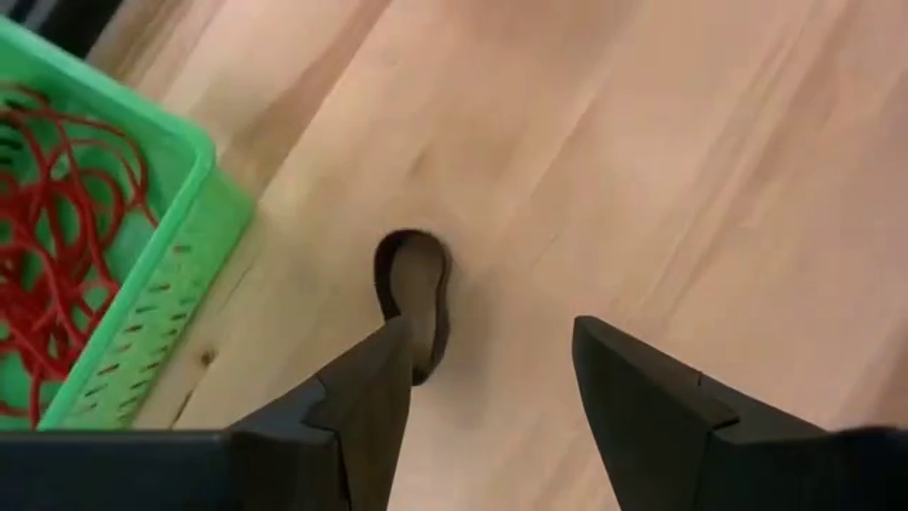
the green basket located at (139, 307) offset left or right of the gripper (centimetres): 10.4 left
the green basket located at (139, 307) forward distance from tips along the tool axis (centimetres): 2.5
